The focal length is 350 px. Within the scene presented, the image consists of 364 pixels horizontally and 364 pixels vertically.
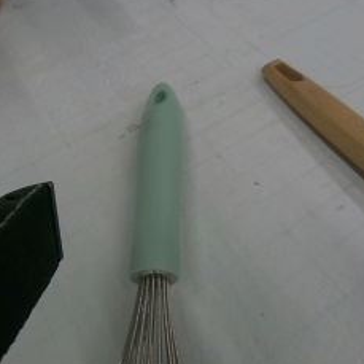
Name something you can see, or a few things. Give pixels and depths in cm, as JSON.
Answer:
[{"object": "whisk", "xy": [158, 197], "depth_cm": 17.4}]

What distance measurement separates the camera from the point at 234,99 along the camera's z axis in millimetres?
225

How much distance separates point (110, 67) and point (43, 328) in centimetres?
17.5

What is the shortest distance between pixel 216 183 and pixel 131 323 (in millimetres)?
85

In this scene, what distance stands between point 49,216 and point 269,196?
127 millimetres

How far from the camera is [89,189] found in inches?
7.38

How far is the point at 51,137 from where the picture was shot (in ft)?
0.691

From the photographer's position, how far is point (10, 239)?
71mm

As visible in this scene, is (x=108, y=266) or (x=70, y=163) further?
(x=70, y=163)

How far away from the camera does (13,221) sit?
0.240 ft

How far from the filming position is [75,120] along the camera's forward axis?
0.218 meters

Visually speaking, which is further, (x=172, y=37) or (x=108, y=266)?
(x=172, y=37)

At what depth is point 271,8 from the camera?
0.275 metres

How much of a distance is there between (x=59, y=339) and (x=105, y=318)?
0.070ft

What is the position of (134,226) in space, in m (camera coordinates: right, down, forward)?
(-0.024, 0.022, 0.170)

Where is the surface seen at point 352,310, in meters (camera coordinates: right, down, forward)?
(0.075, 0.057, 0.152)

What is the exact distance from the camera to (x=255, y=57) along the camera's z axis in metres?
0.245

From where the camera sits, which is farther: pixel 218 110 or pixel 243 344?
pixel 218 110
